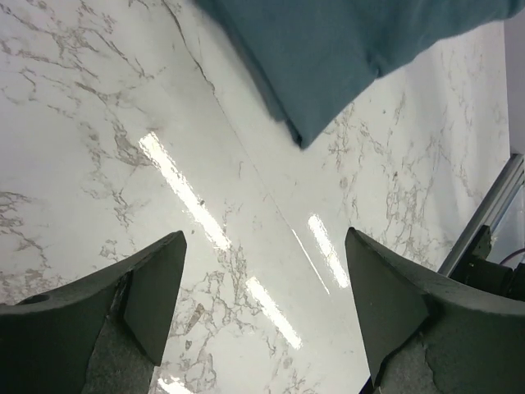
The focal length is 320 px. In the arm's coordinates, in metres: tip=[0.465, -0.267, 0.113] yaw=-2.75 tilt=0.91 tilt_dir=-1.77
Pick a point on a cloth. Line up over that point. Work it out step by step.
Cloth: at (312, 53)
Spot straight below the gripper: (182, 206)
Offset right in the image ≈ 0.101 m
Offset up in the image ≈ 0.113 m
Image right, in the arm's axes = (cos(yaw), sin(yaw)) = (cos(-2.75), sin(-2.75)) = (-0.924, -0.382)
Image up, in the arm's axes = (-sin(yaw), cos(yaw)) = (0.382, -0.924)
Move = offset right × image right + offset up × image up = 0.101 × (-0.924, -0.382) + 0.113 × (0.382, -0.924) = (-0.050, -0.143) m
Target = tip + move = (0.465, -0.267) + (-0.050, -0.143) = (0.415, -0.410) m
Length of the move = √((-0.050)² + (-0.143)²) = 0.151 m
Lined up to begin with (within 0.02 m)? 0.151 ≥ 0.02, so no
